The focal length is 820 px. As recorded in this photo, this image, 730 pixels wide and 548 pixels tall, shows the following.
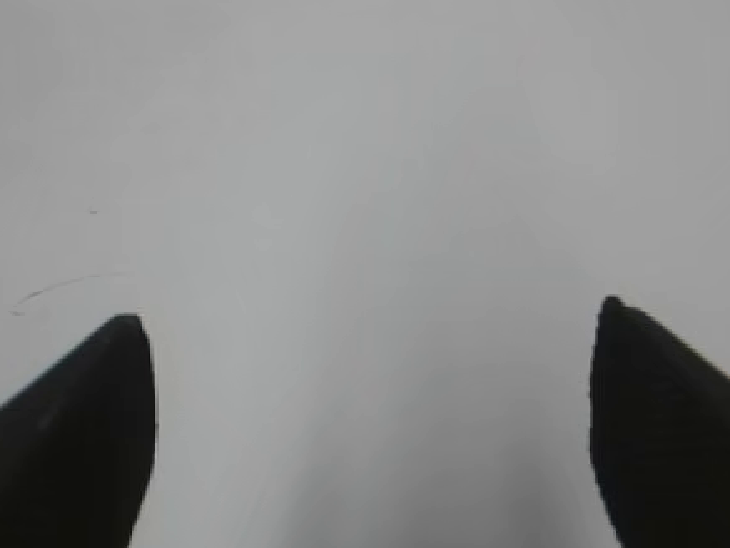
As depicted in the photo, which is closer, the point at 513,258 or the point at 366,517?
the point at 366,517

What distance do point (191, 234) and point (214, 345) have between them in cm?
5.7

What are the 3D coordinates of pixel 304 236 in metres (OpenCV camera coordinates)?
(-0.027, -0.017, 0.370)

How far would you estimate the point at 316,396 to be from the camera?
1.085ft

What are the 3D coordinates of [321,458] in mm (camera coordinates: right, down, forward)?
(-16, 69, 318)

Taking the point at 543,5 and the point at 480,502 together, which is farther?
the point at 543,5

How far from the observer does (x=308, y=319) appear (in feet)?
1.141

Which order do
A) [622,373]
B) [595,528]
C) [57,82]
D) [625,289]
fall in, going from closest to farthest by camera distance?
1. [622,373]
2. [595,528]
3. [625,289]
4. [57,82]

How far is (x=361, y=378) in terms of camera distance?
335mm

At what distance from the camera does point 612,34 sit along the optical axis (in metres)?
0.441

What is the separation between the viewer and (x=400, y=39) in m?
0.438

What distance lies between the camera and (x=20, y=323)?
346mm

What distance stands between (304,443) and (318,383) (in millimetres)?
24

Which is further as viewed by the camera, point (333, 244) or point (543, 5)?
point (543, 5)

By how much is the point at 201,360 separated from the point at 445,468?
10.6 centimetres

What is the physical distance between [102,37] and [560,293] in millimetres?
275

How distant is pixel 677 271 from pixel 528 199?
0.072 m

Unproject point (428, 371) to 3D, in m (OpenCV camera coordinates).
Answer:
(0.026, 0.039, 0.336)

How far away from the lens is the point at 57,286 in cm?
35.5

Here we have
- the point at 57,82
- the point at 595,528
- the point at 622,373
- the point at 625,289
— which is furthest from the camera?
the point at 57,82

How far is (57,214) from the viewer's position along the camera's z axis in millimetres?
374

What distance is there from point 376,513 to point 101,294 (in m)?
0.147

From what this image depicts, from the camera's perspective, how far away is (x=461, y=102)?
1.355 feet
